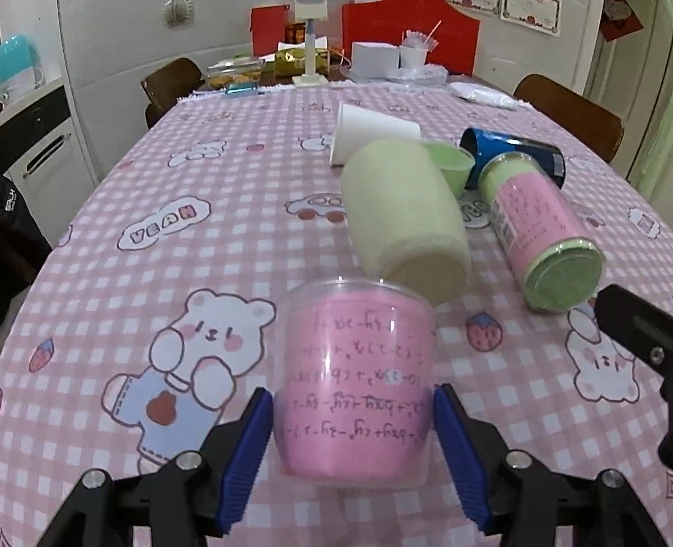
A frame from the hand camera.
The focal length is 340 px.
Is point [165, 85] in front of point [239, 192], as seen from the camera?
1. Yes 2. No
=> 2.
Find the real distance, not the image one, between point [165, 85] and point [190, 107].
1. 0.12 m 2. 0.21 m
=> 2.
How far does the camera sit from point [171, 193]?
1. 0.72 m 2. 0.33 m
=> 2.
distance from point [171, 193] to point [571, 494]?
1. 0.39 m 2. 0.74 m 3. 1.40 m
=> 1.
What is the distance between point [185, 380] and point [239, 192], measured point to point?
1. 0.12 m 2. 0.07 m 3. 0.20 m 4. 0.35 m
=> 3.
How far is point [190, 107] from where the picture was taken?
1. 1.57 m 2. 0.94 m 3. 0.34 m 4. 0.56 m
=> 4.
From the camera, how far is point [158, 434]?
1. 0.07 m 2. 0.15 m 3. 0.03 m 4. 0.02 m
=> 2.
